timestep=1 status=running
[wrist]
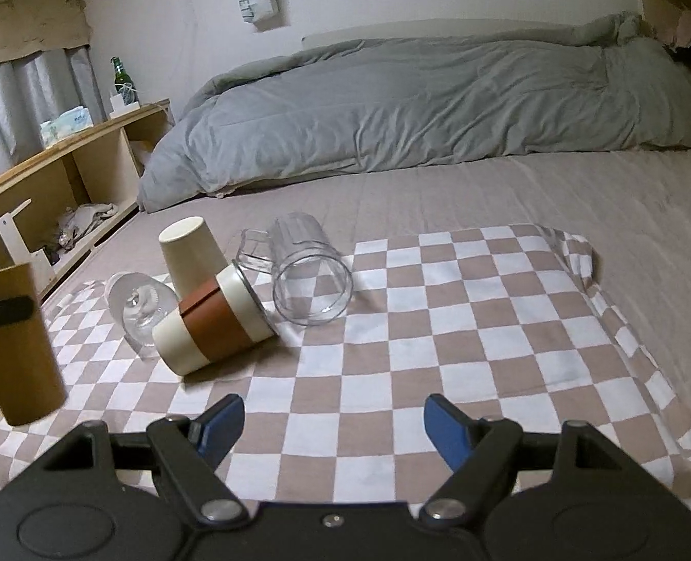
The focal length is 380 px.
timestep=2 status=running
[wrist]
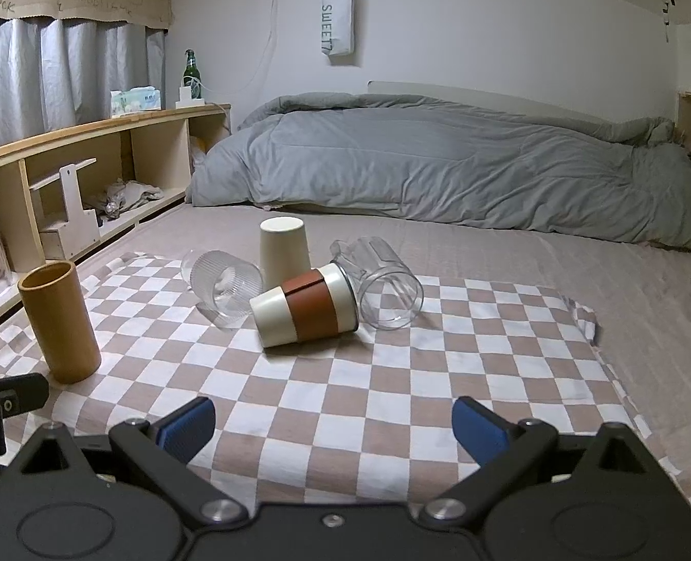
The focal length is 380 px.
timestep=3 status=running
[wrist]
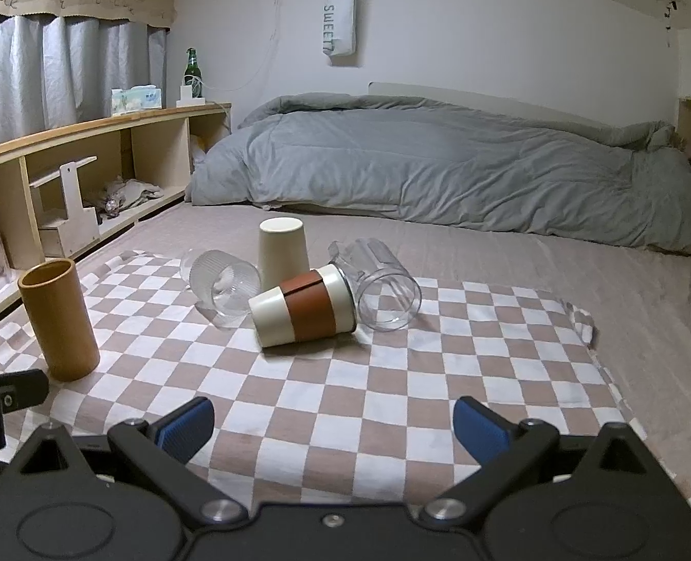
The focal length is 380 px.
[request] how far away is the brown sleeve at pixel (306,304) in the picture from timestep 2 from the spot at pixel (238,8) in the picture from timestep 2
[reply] approximately 142.8 cm
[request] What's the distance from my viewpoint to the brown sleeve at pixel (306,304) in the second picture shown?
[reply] approximately 37.9 cm
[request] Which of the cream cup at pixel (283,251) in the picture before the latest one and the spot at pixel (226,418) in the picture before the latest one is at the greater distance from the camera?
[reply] the cream cup at pixel (283,251) in the picture before the latest one
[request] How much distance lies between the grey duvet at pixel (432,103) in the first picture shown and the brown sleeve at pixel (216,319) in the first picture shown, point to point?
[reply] approximately 85.6 cm
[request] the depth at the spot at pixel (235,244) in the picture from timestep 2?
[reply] approximately 83.6 cm
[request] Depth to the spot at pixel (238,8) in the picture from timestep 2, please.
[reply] approximately 119.7 cm
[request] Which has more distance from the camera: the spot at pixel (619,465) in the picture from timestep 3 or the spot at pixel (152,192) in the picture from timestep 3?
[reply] the spot at pixel (152,192) in the picture from timestep 3
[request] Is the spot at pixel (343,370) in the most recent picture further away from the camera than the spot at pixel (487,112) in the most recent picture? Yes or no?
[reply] no
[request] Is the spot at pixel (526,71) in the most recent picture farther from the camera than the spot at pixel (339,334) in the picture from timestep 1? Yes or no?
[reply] yes
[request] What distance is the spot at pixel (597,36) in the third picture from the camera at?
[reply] approximately 103.2 cm
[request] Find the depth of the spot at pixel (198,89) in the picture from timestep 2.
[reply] approximately 130.8 cm
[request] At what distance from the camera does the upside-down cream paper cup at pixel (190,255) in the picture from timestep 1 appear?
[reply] approximately 37.0 cm
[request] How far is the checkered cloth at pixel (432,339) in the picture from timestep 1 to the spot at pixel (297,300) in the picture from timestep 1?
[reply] approximately 14.8 cm
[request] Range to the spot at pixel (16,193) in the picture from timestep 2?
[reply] approximately 52.4 cm
